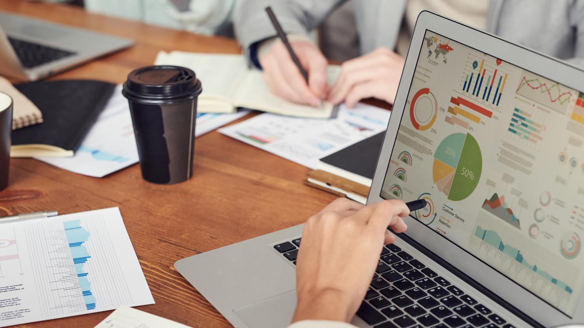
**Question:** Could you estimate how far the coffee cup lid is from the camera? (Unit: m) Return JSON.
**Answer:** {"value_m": 0.910}

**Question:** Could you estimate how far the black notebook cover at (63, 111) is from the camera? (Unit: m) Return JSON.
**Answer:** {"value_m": 1.055}

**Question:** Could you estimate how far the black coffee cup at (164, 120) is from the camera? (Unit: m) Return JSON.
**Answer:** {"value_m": 0.916}

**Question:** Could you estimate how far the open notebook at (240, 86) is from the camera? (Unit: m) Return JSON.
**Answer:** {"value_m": 1.186}

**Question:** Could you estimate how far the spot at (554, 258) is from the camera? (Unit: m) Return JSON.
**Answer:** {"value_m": 0.751}

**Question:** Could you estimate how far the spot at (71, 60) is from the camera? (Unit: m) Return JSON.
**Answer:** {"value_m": 1.242}

